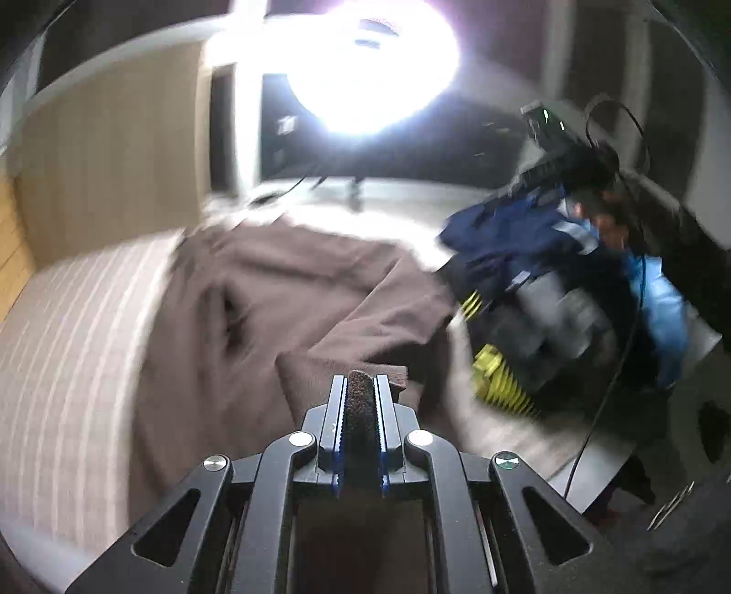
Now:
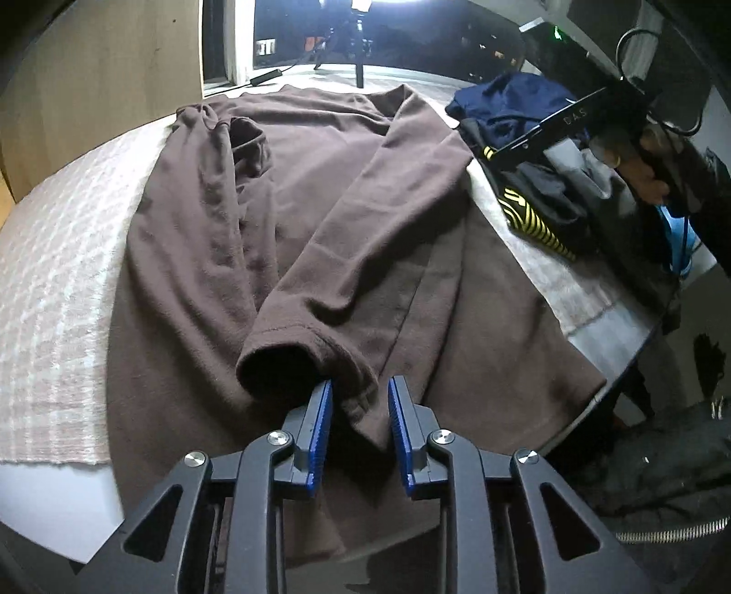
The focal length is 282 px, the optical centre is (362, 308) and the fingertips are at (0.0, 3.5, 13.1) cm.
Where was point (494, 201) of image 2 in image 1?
[466, 369]
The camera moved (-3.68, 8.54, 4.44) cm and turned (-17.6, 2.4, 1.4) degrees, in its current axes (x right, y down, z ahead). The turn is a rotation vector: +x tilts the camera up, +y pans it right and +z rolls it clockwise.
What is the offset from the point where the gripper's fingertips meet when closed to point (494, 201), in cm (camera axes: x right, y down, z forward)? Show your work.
In image 1: (466, 369)
Lens distortion: too large to triangulate
Depth by eye ≈ 26.4 cm
Right of the camera ≈ 14.1 cm
Down from the camera ≈ -11.5 cm
Offset = (right, down, depth) - fingertips = (14.1, -11.5, 26.4) - (0.0, 3.5, 13.1) = (14.1, -15.0, 13.3) cm
Would the fingertips close on that exact spot? no
